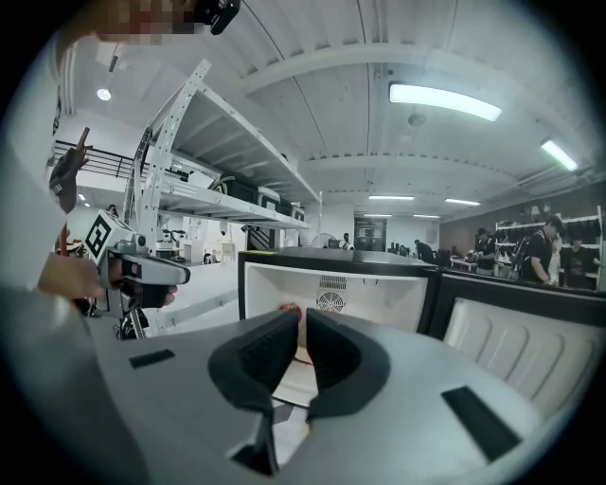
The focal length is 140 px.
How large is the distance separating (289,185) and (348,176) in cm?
244.9

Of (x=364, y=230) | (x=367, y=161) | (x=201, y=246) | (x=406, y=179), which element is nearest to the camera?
(x=367, y=161)

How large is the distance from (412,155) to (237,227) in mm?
4517

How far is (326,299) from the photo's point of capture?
1.491 ft

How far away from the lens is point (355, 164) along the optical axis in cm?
247.3

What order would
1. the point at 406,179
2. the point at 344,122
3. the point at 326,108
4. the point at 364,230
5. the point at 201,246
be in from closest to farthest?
the point at 326,108, the point at 344,122, the point at 406,179, the point at 201,246, the point at 364,230

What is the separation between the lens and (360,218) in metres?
4.924

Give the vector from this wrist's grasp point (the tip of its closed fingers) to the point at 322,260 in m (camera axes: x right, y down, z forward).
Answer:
(0.045, -0.014, 0.160)

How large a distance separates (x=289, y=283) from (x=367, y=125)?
2290 millimetres

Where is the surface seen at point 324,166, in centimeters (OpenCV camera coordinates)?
(44.4, -148.9, 266.9)

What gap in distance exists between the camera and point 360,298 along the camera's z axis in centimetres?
42.7

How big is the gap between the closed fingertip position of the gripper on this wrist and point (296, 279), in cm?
39.8

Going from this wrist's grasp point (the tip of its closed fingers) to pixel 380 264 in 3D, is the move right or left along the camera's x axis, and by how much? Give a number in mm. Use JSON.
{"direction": "right", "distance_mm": 148}

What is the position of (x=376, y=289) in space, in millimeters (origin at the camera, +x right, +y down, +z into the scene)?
(236, 157, 413)

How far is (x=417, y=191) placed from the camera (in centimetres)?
344.9

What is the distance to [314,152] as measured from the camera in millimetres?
2434

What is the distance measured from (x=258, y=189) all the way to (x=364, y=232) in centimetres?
465.2

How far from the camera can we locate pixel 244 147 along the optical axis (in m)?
0.777

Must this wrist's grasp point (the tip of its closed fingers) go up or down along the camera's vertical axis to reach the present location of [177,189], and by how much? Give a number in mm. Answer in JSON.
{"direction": "up", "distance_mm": 211}

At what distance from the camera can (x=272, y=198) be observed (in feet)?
3.904

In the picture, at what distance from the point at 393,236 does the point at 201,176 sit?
24.734 feet

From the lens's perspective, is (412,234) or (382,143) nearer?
(382,143)

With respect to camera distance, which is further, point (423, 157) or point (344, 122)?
point (423, 157)

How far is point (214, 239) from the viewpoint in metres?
4.001

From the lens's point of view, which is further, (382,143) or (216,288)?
(382,143)

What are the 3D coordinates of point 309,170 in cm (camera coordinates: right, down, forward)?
(15.2, -151.8, 294.7)

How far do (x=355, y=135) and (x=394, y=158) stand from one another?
95.9cm
